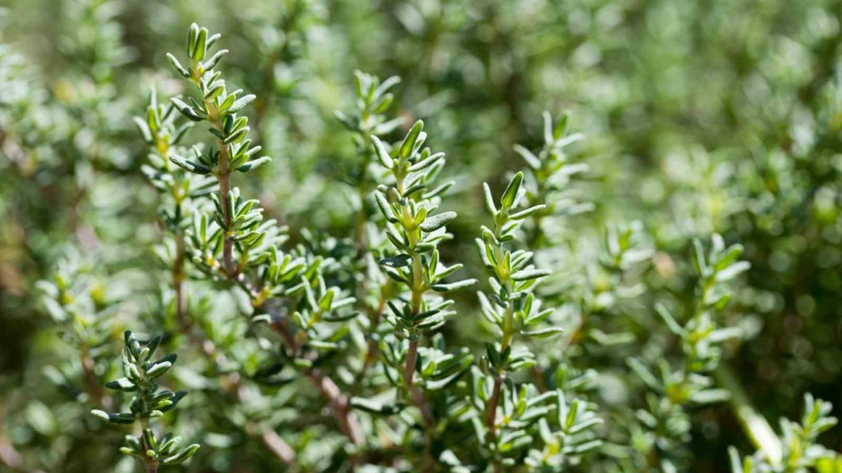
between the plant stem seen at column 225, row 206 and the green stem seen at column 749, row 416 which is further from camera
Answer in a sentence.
Of the two, the plant stem seen at column 225, row 206 and the green stem seen at column 749, row 416, the farther is the green stem.
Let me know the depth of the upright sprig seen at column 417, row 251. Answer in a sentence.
The upright sprig seen at column 417, row 251 appears at a camera distance of 215 millimeters.
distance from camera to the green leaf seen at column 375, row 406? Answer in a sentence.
Along the camera's viewing axis, the green leaf seen at column 375, row 406 is 246 millimeters out.
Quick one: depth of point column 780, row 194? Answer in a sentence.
In camera coordinates, point column 780, row 194 has a depth of 311 millimeters.
